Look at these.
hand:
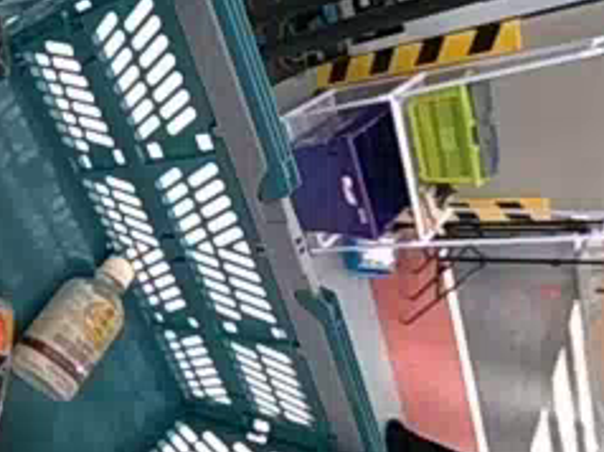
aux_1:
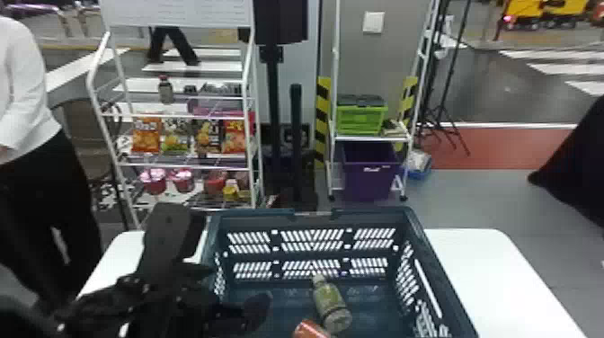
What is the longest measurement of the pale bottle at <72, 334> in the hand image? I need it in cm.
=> 13.8 centimeters
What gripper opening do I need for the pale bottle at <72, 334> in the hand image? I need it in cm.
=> 6.6 centimeters
